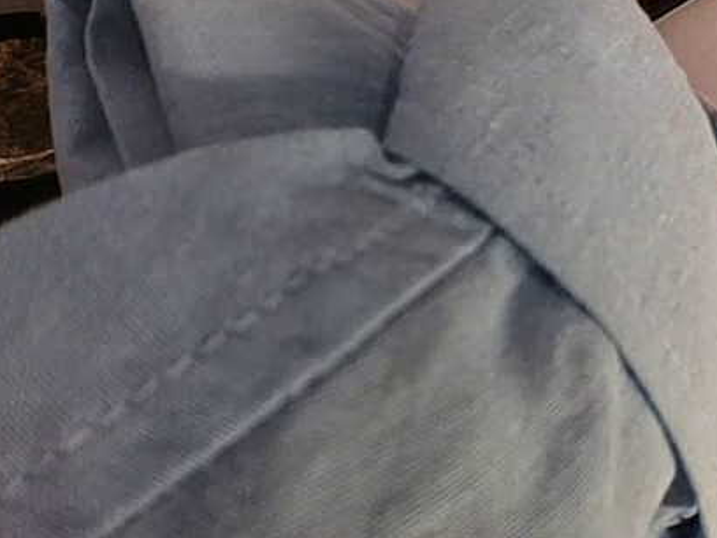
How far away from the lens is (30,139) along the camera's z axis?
0.29 meters

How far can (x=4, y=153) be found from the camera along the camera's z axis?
0.928ft

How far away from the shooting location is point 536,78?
89 mm

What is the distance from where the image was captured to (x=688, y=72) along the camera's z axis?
690 mm

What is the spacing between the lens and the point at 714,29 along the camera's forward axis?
0.65 m
